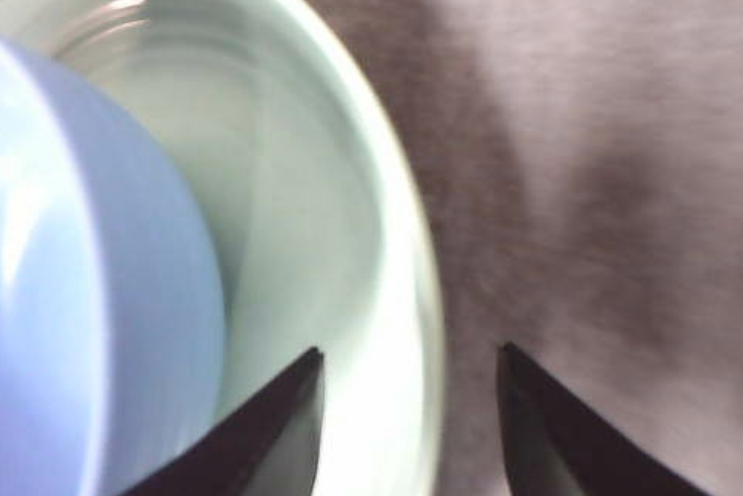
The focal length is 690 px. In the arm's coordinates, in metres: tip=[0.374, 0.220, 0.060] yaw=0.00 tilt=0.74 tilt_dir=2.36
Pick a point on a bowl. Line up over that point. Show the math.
Bowl: at (65, 308)
Spot straight below the gripper: (451, 362)
Offset right in the image ≈ -0.112 m
Offset up in the image ≈ 0.007 m
Image right, in the arm's axes = (cos(yaw), sin(yaw)) = (cos(0.00), sin(0.00)) = (1.000, 0.000)
Image up, in the arm's axes = (-sin(yaw), cos(yaw)) = (0.000, 1.000)
Move = offset right · image right + offset up · image up = -0.112 · (1.000, 0.000) + 0.007 · (0.000, 1.000) = (-0.112, 0.007) m
New position = tip + move = (0.374, 0.220) + (-0.112, 0.007) = (0.262, 0.227) m
Distance to move = √((-0.112)² + 0.007²) = 0.112 m
Already lined up (within 0.02 m)? 0.112 ≥ 0.02, so no
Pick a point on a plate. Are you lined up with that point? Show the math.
Plate: at (266, 116)
Spot straight below the gripper: (451, 362)
Offset right in the image ≈ -0.056 m
Offset up in the image ≈ 0.057 m
Image right, in the arm's axes = (cos(yaw), sin(yaw)) = (cos(0.00), sin(0.00)) = (1.000, 0.000)
Image up, in the arm's axes = (-sin(yaw), cos(yaw)) = (0.000, 1.000)
Move = offset right · image right + offset up · image up = -0.056 · (1.000, 0.000) + 0.057 · (0.000, 1.000) = (-0.056, 0.057) m
New position = tip + move = (0.374, 0.220) + (-0.056, 0.057) = (0.318, 0.277) m
Distance to move = √((-0.056)² + 0.057²) = 0.080 m
Lined up (within 0.02 m)? 0.080 ≥ 0.02, so no
